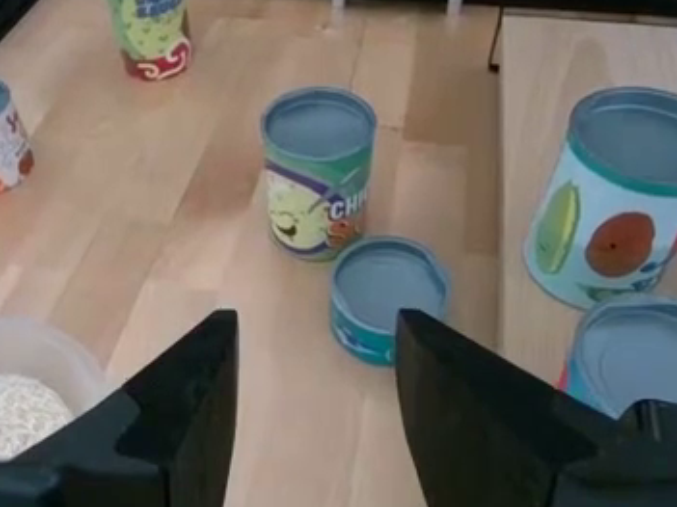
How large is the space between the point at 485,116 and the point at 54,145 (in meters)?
0.33

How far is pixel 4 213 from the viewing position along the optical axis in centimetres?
40.7

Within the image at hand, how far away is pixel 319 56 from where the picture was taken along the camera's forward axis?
53.4cm

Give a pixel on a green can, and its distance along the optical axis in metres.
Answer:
[319,170], 0.333 metres

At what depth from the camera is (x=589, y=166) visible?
0.874 ft

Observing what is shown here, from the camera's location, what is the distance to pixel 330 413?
0.33 metres

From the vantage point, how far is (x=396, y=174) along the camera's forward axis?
1.448 feet

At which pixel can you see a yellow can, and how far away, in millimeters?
[143, 10], 458 millimeters

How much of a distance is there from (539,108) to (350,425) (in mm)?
241

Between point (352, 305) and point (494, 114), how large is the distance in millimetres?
228

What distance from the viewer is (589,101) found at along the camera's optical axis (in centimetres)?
28.9

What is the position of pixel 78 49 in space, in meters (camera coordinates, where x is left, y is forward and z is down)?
(0.239, 0.538, -0.188)

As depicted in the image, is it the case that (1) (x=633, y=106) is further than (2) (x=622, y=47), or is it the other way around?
(2) (x=622, y=47)

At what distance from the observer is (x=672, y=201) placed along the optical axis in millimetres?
260

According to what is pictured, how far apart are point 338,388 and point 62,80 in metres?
0.37

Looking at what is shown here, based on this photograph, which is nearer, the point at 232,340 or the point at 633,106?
the point at 232,340

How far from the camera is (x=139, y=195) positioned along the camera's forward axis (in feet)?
1.39

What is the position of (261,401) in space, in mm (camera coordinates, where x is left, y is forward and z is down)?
(42, 330, 78)

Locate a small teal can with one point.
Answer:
[388, 299]

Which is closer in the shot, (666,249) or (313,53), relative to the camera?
(666,249)
